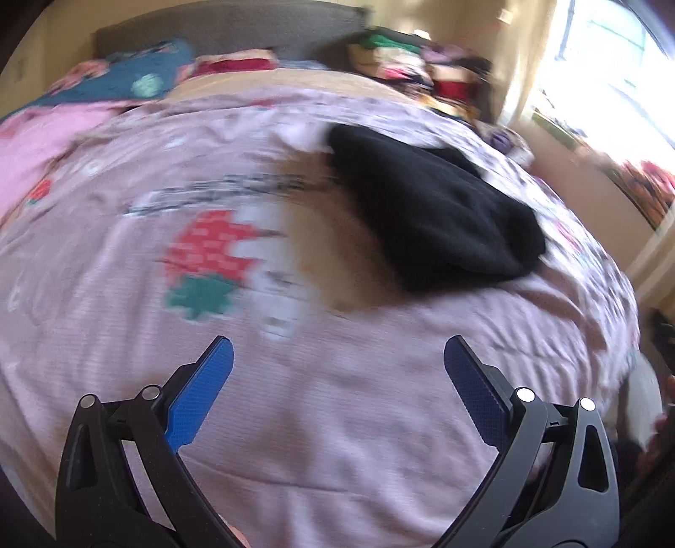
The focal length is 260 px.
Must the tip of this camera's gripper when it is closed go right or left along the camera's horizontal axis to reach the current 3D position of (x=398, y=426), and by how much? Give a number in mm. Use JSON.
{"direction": "right", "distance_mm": 35}

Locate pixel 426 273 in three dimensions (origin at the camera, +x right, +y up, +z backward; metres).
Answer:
(0.061, -0.003, -0.169)

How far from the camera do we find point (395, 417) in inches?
5.06

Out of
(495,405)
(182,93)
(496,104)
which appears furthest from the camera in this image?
(496,104)

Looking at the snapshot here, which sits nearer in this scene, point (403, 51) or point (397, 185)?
point (397, 185)

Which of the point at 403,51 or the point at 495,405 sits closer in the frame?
the point at 495,405

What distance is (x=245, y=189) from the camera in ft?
0.835

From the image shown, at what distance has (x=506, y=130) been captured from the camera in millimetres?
1281

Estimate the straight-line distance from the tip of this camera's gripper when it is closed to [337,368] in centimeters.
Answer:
2.7

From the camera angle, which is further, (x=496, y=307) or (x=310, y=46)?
(x=310, y=46)

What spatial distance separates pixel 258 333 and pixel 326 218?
5.13 inches

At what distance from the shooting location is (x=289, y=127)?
15.47 inches

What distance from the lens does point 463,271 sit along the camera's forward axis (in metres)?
0.179

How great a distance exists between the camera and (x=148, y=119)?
358mm

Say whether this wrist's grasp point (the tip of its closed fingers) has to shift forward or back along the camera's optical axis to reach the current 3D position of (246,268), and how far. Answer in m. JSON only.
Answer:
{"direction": "forward", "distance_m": 0.056}

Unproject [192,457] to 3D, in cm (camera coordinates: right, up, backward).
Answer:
(-7.5, -9.8, -9.3)

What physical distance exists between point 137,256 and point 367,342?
19.7 cm

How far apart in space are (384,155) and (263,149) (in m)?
0.184

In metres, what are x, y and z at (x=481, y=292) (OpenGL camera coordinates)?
(0.127, -0.021, -0.203)

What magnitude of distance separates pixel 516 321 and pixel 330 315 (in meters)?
0.167

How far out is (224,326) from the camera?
151 mm

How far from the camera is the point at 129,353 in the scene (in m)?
0.119

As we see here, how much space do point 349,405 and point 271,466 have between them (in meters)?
0.055

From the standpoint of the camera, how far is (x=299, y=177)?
285 millimetres

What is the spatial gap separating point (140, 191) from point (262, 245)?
18.2 cm

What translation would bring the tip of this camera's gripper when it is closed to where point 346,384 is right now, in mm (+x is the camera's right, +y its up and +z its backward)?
(6, -31, -7)

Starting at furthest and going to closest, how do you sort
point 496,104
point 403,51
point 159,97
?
point 496,104
point 403,51
point 159,97
